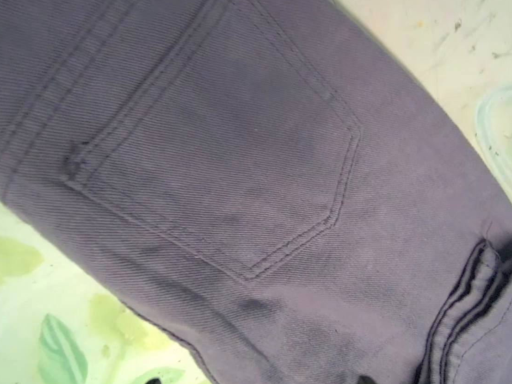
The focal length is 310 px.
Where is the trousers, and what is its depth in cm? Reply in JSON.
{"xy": [208, 125], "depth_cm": 17.0}
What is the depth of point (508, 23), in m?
0.240
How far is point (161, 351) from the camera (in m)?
0.192
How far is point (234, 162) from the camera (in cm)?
17.5
